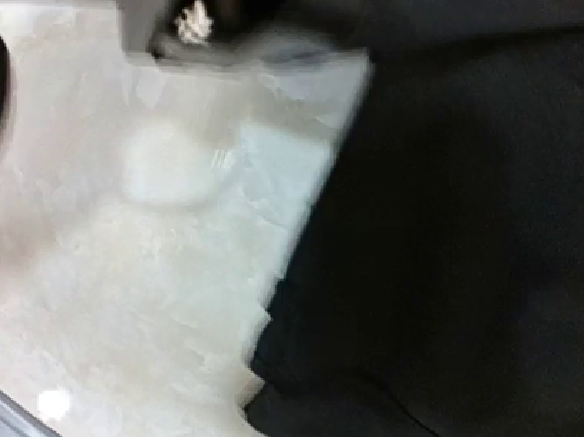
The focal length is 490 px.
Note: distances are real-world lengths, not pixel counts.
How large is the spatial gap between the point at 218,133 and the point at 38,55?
0.343 feet

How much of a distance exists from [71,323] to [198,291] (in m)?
0.079

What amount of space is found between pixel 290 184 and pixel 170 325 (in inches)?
3.25

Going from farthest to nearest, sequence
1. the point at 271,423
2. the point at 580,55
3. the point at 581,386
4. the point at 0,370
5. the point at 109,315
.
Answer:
the point at 0,370 > the point at 109,315 > the point at 271,423 > the point at 581,386 > the point at 580,55

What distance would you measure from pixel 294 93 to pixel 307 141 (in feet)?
0.057

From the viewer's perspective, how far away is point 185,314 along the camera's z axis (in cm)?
19.9

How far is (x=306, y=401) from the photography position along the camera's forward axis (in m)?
0.172

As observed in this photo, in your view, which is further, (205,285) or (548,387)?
(205,285)

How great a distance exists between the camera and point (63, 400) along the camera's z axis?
23.6 centimetres

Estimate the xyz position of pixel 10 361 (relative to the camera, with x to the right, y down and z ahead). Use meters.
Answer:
(-0.165, 0.079, 0.244)

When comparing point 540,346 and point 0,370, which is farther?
point 0,370

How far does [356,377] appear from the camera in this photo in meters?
0.161

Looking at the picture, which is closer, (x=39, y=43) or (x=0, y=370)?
(x=39, y=43)

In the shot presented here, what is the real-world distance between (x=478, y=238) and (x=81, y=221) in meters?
0.166

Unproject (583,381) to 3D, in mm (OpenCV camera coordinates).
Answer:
(93, 53, 132)

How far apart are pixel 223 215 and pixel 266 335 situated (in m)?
0.048

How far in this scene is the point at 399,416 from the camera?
6.21 inches

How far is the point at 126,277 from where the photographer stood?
205 mm

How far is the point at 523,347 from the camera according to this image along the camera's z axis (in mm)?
137

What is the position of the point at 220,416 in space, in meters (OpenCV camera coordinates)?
(-0.034, 0.087, 0.205)

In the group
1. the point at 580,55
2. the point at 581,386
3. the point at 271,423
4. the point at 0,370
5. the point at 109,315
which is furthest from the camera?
the point at 0,370

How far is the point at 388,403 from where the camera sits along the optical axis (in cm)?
15.8

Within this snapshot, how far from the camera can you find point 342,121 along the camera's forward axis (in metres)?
0.166
